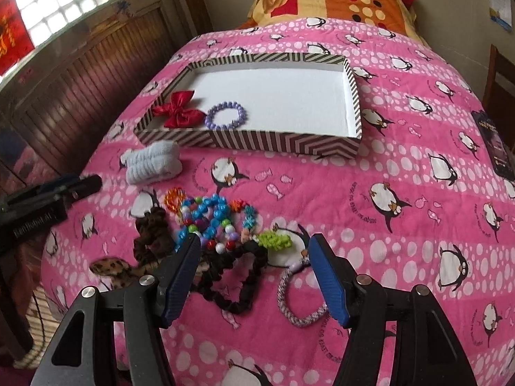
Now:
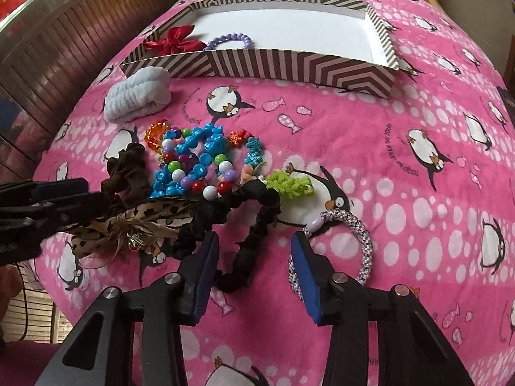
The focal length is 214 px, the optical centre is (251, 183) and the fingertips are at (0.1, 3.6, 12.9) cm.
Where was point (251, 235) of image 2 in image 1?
[250, 275]
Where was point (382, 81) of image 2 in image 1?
[348, 147]
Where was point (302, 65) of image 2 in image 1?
[284, 141]
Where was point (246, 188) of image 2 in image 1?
[245, 246]
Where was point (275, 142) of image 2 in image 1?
[265, 207]
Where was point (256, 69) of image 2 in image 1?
[249, 144]
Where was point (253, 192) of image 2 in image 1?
[250, 249]
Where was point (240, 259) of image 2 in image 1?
[243, 292]
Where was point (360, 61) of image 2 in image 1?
[330, 135]
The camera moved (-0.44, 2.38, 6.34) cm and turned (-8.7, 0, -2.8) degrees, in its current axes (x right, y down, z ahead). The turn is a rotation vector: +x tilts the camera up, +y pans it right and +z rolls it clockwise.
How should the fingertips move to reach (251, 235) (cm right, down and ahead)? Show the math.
Match in image 1: (250, 275)
Lens distortion: small
Without the rotation = (250, 275) rotated by (8.7, 0, 2.8) degrees = (247, 238)
Shift in x = 247 - 251 = -4 px, too small to triangulate
Estimated depth ≈ 12.7 cm
Right of the camera = (x - centre x) · depth / focal length = (251 - 251) · 12.7 / 214 = 0.0 cm
Down from the camera = (y - centre y) · depth / focal length = (235 - 183) · 12.7 / 214 = 3.1 cm
From the fingertips = (right, down, depth) - fingertips = (0.0, 3.1, 12.7) - (0.1, 3.6, 12.9) = (-0.1, -0.5, -0.2) cm
Would the fingertips close on that exact spot? yes
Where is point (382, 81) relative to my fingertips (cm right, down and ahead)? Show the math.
Match in image 1: (348, 147)
Lens distortion: too large to triangulate
Estimated depth ≈ 14.8 cm
Right of the camera ≈ 11.7 cm
Down from the camera ≈ -9.1 cm
From the fingertips = (right, down, depth) - fingertips = (11.7, -9.1, 14.8) - (0.1, 3.6, 12.9) = (11.6, -12.7, 1.9) cm
Would the fingertips close on that exact spot? no
